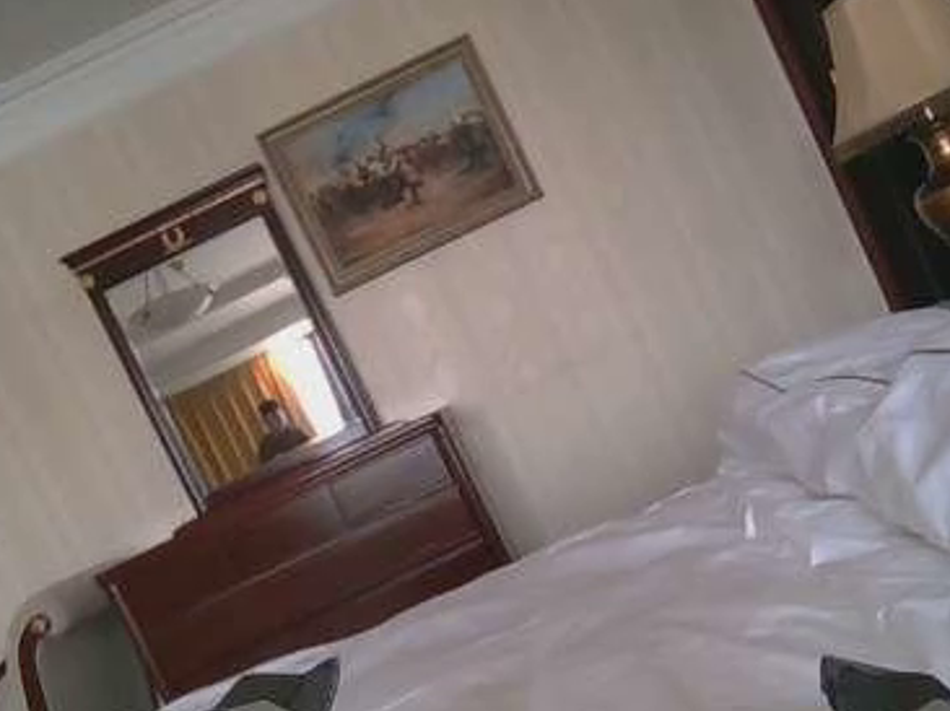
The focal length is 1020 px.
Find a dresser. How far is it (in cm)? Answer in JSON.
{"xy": [299, 559], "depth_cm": 310.8}
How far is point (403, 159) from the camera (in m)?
3.476
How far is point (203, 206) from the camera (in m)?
3.396
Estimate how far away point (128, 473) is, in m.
3.517
